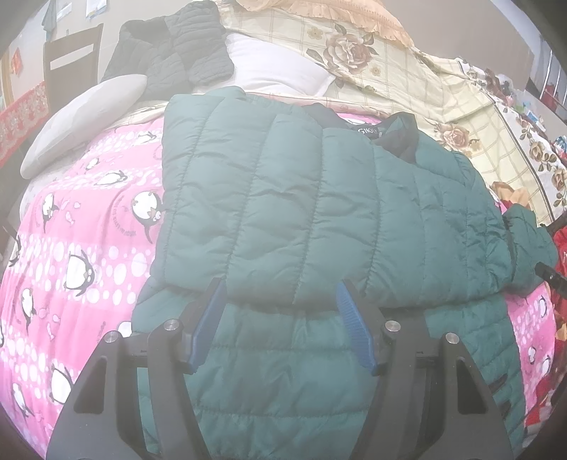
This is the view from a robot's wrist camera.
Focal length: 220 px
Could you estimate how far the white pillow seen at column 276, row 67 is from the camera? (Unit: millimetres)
485 mm
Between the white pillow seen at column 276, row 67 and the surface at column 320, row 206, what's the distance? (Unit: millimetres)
562 mm
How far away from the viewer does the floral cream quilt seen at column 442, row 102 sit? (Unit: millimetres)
637 mm
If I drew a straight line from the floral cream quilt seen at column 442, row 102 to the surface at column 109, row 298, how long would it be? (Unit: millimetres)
1194 mm
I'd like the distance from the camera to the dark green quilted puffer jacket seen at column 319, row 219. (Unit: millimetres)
143 mm
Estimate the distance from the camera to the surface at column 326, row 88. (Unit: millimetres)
587 mm
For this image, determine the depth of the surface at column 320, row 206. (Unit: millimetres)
144 mm
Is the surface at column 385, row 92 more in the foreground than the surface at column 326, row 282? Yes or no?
no
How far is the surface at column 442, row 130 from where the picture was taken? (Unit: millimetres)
661 mm
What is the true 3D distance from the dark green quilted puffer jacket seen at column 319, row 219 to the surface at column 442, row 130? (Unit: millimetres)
940 mm
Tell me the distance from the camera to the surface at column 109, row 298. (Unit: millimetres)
156 mm
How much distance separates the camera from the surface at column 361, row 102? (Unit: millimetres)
644 mm
